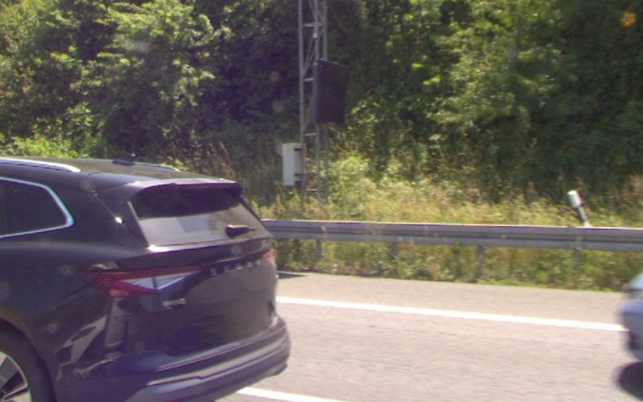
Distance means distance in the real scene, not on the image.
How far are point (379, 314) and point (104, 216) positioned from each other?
5583 millimetres

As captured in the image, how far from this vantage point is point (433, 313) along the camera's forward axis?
9152 millimetres

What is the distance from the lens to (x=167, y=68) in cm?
1999

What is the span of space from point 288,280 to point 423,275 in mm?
7794

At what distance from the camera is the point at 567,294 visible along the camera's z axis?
11.0 meters

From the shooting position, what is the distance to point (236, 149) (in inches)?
759

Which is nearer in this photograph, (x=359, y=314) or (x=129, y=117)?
(x=359, y=314)

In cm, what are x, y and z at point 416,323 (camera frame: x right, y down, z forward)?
(95, 122, 860)

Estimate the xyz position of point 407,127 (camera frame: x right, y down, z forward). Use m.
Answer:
(1.91, -1.62, 18.73)

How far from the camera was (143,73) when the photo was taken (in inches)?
780

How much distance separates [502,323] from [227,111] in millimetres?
12714

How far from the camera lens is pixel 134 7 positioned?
21916 mm

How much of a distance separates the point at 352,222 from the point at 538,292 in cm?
354

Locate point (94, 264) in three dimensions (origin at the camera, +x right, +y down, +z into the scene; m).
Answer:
(-1.10, 0.30, 3.78)

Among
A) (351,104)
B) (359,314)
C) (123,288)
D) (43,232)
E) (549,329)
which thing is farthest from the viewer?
(351,104)

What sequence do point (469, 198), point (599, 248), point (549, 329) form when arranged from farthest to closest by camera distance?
1. point (469, 198)
2. point (599, 248)
3. point (549, 329)

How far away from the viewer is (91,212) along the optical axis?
3928 mm

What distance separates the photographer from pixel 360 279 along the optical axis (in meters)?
12.4

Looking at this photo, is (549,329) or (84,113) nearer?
(549,329)

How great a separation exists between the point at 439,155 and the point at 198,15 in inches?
314

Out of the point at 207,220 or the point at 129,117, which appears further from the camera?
the point at 129,117

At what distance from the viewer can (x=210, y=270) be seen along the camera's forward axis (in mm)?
3976

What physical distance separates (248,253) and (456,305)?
19.7 feet
